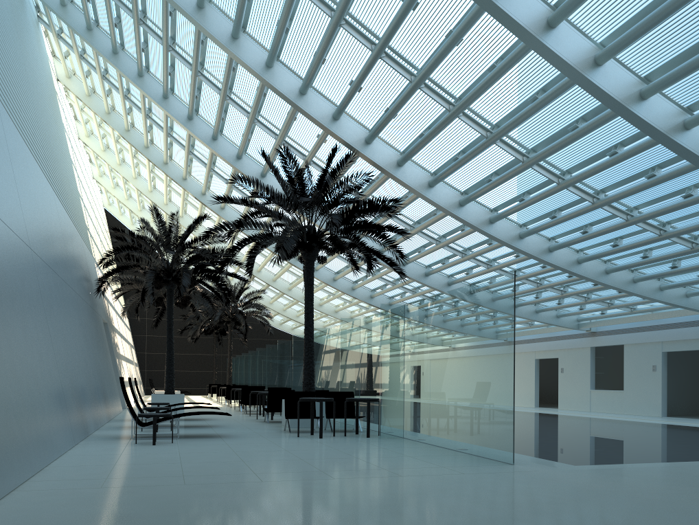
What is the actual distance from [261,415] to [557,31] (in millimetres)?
13426

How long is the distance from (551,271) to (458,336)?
30.6ft

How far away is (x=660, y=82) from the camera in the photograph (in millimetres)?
9824

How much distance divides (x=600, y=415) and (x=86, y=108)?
2565cm

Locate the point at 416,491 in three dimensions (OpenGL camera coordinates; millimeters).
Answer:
(678, -2286, -5739)

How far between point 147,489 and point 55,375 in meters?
4.52

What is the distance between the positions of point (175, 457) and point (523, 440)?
7.06 m

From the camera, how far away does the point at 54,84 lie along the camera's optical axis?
2351 cm

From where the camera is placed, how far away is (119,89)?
889 inches

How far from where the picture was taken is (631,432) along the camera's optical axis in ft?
45.7

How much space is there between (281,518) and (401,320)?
298 inches

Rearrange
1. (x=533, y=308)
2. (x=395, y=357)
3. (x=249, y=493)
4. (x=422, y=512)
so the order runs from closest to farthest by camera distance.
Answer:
1. (x=422, y=512)
2. (x=249, y=493)
3. (x=395, y=357)
4. (x=533, y=308)

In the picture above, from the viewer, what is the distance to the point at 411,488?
5.93 metres

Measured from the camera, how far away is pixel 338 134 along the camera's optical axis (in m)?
15.3

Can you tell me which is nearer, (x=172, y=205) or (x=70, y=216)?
(x=70, y=216)

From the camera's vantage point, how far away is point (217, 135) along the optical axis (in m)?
20.3

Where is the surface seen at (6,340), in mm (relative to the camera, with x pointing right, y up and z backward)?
(-3940, -888, -6829)

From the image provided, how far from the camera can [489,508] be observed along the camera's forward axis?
496cm

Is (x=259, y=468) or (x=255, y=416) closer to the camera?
(x=259, y=468)

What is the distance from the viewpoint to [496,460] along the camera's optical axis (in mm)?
8170

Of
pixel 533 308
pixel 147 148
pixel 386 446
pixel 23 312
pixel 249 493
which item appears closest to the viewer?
pixel 249 493

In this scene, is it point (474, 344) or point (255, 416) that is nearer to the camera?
point (474, 344)

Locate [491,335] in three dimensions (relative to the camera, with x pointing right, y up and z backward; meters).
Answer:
(2.07, -1.05, -8.65)
